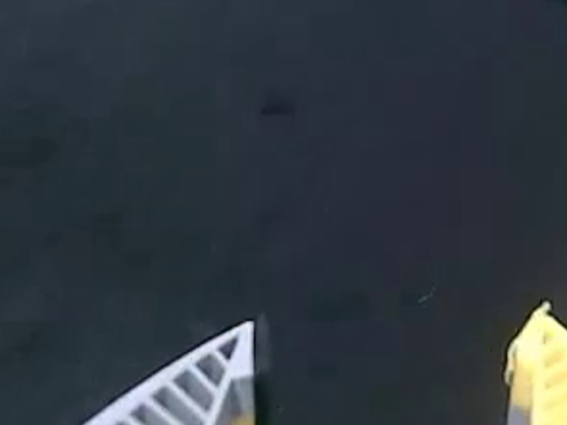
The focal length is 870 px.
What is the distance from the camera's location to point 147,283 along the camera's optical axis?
10.03 inches

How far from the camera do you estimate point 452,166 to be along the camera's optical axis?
1.060 feet

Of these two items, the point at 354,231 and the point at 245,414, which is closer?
the point at 245,414

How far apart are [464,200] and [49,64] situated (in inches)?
6.04

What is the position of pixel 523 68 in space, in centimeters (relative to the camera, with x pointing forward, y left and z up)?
(37.8, -10.5, 6.3)

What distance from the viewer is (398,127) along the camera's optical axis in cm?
33.0

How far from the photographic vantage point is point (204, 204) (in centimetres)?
28.0

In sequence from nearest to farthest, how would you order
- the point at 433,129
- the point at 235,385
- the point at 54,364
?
the point at 235,385
the point at 54,364
the point at 433,129

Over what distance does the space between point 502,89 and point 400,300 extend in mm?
132

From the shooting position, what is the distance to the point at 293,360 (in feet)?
0.82

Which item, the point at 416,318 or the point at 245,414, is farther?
the point at 416,318

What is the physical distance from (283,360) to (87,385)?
5.4 centimetres

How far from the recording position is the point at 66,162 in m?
0.28

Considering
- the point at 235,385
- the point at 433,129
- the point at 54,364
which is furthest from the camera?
the point at 433,129

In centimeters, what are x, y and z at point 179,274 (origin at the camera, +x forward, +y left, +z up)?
(26.0, 3.1, -1.8)

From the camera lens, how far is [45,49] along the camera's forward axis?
1.014ft

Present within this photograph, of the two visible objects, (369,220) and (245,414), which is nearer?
(245,414)

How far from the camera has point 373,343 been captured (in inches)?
10.25

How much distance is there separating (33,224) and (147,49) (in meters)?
0.09

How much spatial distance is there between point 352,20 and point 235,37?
2.26 inches

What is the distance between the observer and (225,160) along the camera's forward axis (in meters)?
0.29

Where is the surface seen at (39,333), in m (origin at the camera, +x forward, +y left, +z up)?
(0.236, 0.065, -0.032)

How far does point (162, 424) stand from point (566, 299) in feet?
0.70
